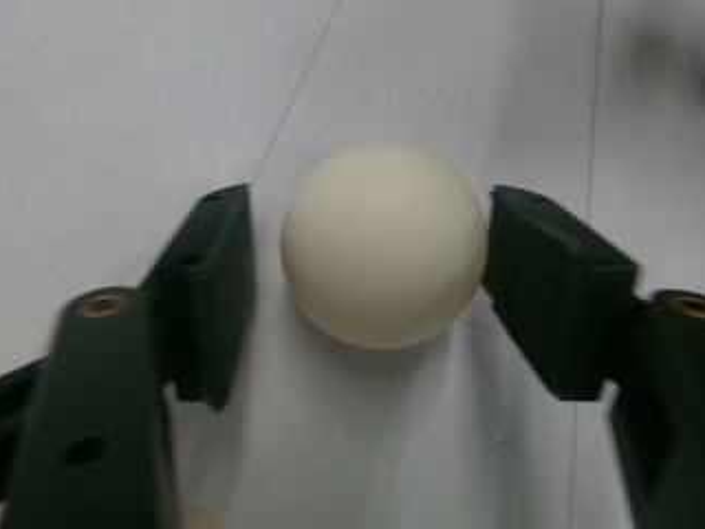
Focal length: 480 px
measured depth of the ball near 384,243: 0.08 m.
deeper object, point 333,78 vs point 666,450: Point 333,78.
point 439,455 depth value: 0.10 m.
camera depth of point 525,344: 0.09 m.
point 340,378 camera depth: 0.10 m.
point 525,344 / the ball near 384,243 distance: 0.03 m.
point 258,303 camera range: 0.11 m.
